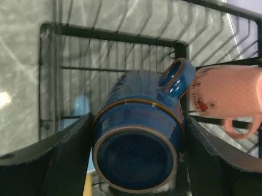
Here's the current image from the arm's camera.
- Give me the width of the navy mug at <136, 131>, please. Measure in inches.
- Approximately 2.1 inches
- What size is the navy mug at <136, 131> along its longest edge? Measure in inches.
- Approximately 3.3 inches
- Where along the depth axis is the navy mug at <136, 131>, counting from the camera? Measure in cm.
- Approximately 10.8 centimetres
